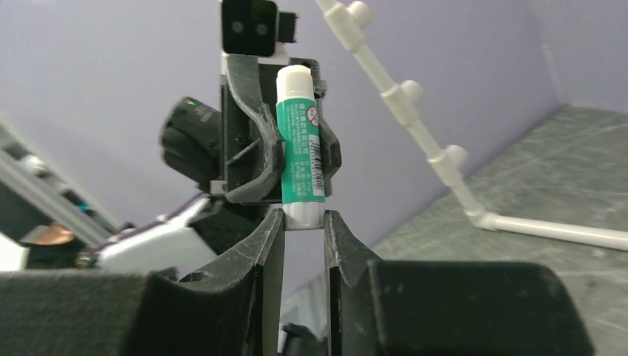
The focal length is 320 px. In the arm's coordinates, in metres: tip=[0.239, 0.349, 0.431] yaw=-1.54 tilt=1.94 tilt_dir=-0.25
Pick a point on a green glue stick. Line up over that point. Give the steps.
Green glue stick: at (301, 144)
Spot straight below the gripper: (307, 216)
Error right in the image ~ 0.017 m
Error up in the image ~ 0.006 m
Image right, in the arm's axes = (cos(yaw), sin(yaw)) = (cos(-1.54), sin(-1.54)) = (0.031, -1.000)
Image up, in the arm's axes = (-sin(yaw), cos(yaw)) = (1.000, 0.031)
Move = error right * image right + error up * image up = 0.017 * (0.031, -1.000) + 0.006 * (1.000, 0.031) = (0.007, -0.017) m
Goal = tip + move = (0.239, 0.349) + (0.007, -0.017) = (0.246, 0.332) m
Length of the move = sqrt(0.007**2 + (-0.017)**2) = 0.018 m
Already lined up (within 0.02 m)? 0.018 < 0.02, so yes
